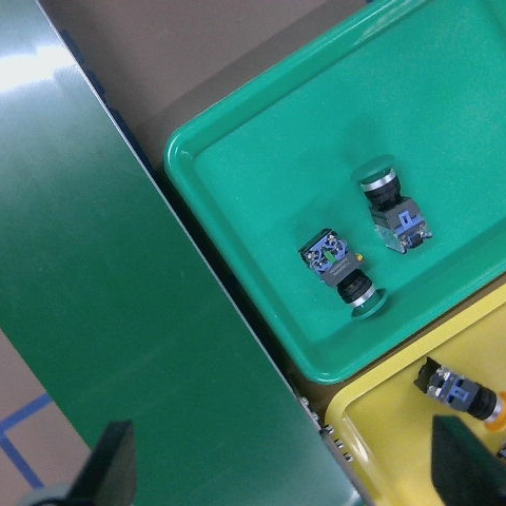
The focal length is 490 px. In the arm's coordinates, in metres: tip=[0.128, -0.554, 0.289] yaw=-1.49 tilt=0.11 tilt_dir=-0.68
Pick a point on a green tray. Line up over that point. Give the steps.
Green tray: at (460, 89)
Where the gripper would land: (238, 318)
Gap right in the picture ≈ 0.207 m
Gap up in the picture ≈ 0.193 m
Picture right, in the arm's axes = (cos(yaw), sin(yaw)) = (cos(-1.49), sin(-1.49)) = (0.081, -0.997)
Picture up, in the arm's axes = (-sin(yaw), cos(yaw)) = (0.997, 0.081)
Move = gap right × picture right + gap up × picture up = 0.207 × (0.081, -0.997) + 0.193 × (0.997, 0.081) = (0.209, -0.191) m
New position = tip + move = (0.128, -0.554) + (0.209, -0.191) = (0.337, -0.745) m
Distance to move = √(0.209² + (-0.191)²) = 0.283 m
Already lined up (within 0.02 m)? 0.283 ≥ 0.02, so no
